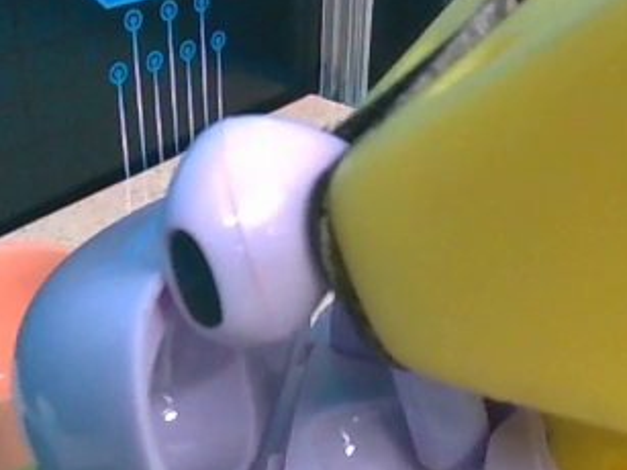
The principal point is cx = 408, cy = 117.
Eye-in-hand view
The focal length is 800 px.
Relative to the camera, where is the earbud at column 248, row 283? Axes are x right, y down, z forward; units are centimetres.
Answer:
(-1.0, 1.0, 4.9)
